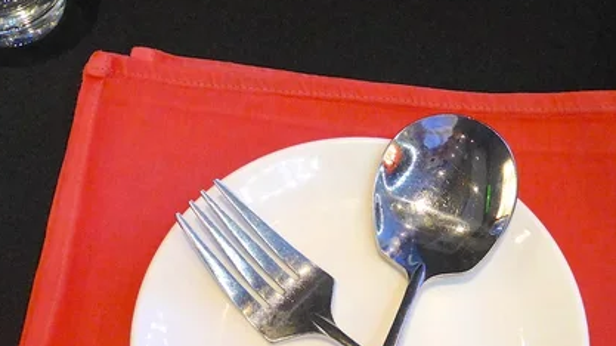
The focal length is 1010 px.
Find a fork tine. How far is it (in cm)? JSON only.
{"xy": [223, 275], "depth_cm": 38.4}
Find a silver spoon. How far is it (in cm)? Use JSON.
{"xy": [427, 243], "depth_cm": 39.5}
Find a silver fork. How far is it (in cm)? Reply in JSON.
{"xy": [306, 309], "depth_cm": 38.4}
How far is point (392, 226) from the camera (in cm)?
39.6
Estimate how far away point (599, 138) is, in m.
0.428
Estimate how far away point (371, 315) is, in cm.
39.0
